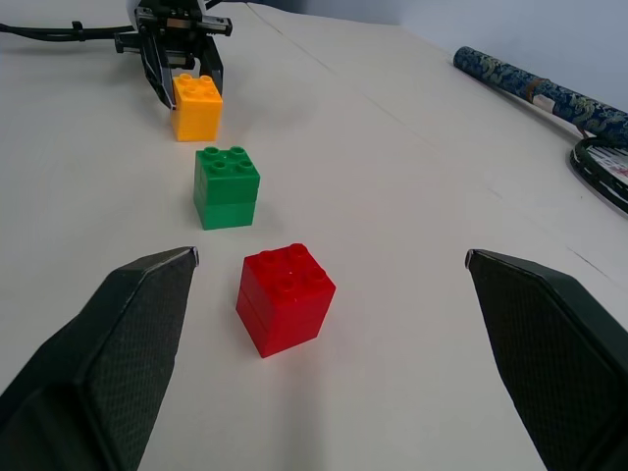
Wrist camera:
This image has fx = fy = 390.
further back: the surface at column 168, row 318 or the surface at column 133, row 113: The surface at column 133, row 113
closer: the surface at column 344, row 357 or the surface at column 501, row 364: The surface at column 501, row 364
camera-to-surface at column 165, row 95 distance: 11.3 in
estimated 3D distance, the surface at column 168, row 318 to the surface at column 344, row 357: 4.8 in
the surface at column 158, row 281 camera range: 3.0 in
